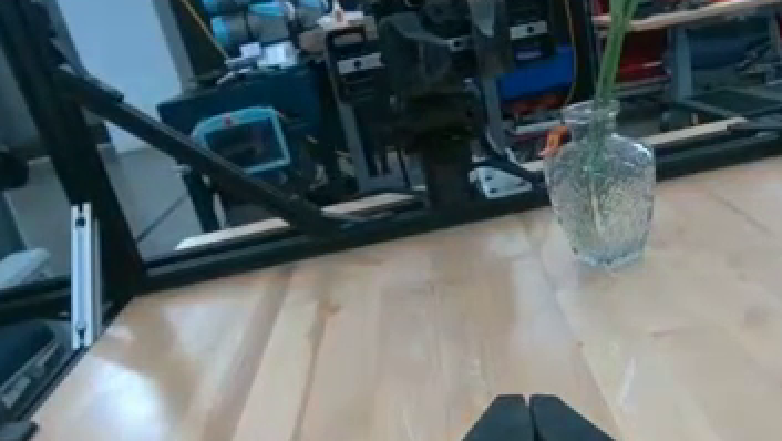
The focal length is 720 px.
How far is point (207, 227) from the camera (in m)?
2.918
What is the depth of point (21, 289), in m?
0.814
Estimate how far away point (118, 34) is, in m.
4.953
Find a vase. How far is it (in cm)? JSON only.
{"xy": [601, 171], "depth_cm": 55.5}
